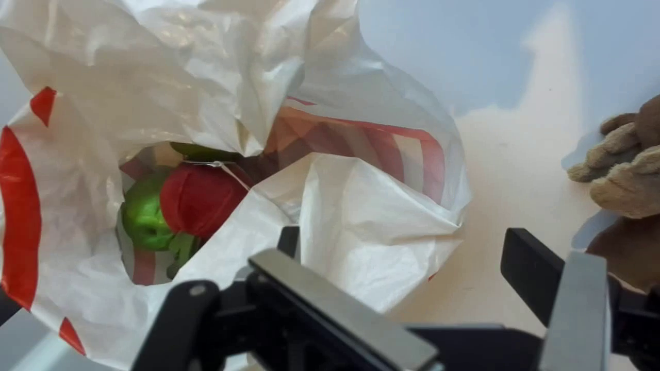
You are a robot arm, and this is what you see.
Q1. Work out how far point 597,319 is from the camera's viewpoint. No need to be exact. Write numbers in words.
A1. nine centimetres

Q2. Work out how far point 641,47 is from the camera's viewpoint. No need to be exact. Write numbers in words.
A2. twenty-five centimetres

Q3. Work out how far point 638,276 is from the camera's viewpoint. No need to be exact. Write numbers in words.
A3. twenty-nine centimetres

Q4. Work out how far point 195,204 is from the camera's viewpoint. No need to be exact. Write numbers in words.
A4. thirty-two centimetres

